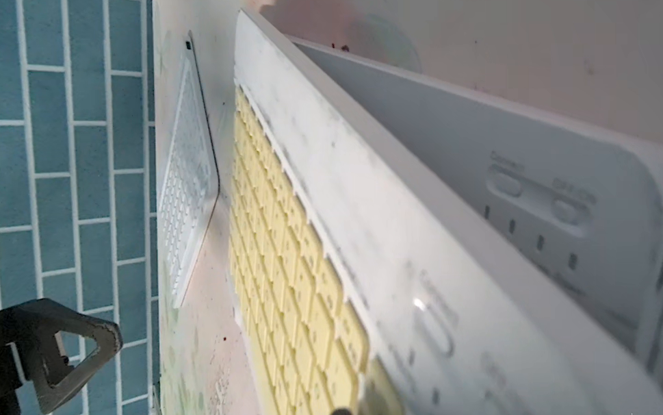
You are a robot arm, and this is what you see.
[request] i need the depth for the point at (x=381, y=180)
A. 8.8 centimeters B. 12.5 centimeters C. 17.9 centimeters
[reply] A
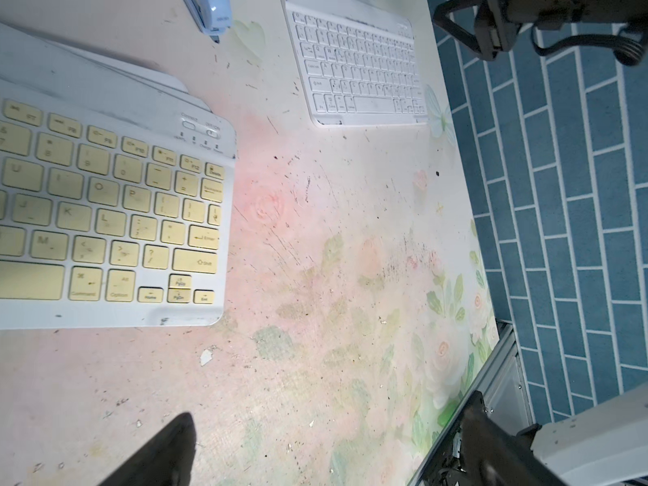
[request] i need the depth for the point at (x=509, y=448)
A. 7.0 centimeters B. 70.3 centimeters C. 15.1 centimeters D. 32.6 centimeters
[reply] A
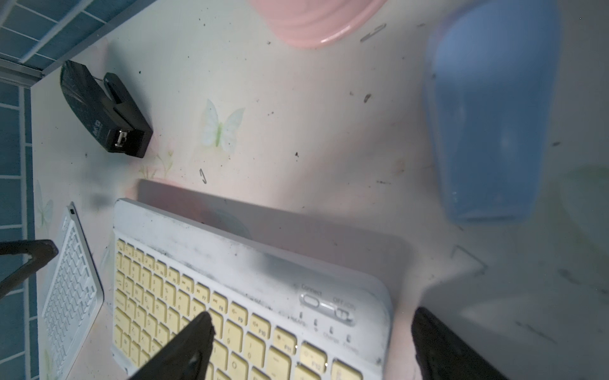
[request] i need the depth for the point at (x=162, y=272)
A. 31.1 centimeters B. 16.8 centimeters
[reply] B
